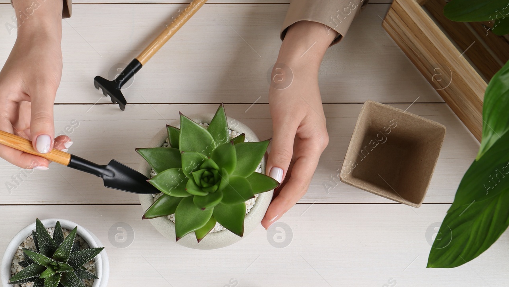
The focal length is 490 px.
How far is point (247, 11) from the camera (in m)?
0.522
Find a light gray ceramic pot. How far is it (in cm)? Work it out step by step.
Pixel: (217, 235)
Opposite edges: (199, 117), (212, 248)
Apparent size = √((212 − 199)² + (248 − 117)²) = 132 px
Real size ≈ 10.6 cm
Depth = focal length × real size / apparent size = 490 × 10.6 / 132 = 39.3 cm
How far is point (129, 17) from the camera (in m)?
0.520
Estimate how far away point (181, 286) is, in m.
0.485
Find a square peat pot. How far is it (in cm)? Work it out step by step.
Pixel: (392, 154)
Opposite edges: (360, 112), (426, 191)
Apparent size = √((426 − 360)² + (191 − 112)²) = 103 px
Real size ≈ 9.8 cm
Depth = focal length × real size / apparent size = 490 × 9.8 / 103 = 46.6 cm
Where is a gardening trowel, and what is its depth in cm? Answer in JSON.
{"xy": [20, 144], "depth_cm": 36.7}
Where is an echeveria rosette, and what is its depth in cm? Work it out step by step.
Pixel: (205, 176)
Opposite edges: (144, 218), (267, 140)
Apparent size = √((267 − 144)² + (218 − 140)²) = 146 px
Real size ≈ 10.2 cm
Depth = focal length × real size / apparent size = 490 × 10.2 / 146 = 34.2 cm
